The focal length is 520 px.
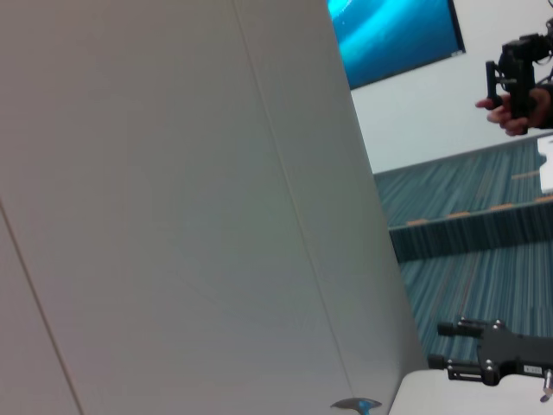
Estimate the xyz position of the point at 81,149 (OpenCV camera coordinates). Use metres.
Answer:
(-0.149, -0.048, 0.418)

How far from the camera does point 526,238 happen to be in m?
2.912

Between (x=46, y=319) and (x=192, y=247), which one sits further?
(x=192, y=247)

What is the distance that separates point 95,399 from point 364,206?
23.78 inches

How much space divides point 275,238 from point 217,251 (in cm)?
11.5

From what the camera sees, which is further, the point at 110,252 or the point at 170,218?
the point at 170,218

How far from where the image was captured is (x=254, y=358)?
0.566m

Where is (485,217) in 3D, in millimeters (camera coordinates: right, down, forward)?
(1205, 43, 2982)

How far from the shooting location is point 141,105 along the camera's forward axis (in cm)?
48.2

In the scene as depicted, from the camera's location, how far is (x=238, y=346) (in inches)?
21.55

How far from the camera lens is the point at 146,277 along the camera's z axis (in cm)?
45.4

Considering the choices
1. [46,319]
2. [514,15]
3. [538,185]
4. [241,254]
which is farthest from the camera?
[514,15]

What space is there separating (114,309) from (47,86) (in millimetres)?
179

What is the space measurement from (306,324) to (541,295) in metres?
2.032

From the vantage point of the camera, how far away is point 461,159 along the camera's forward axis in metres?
4.264

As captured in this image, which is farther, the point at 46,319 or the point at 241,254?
the point at 241,254

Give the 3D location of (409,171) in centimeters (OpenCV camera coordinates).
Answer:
(114.7, -31.7, 437.9)

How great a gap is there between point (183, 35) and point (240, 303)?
288 mm

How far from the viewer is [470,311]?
2385 mm

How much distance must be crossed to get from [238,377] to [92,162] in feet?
0.858

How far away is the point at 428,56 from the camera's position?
3.959 m

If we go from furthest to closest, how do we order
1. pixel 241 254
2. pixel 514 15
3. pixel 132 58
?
pixel 514 15
pixel 241 254
pixel 132 58

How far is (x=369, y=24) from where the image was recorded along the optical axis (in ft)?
13.330
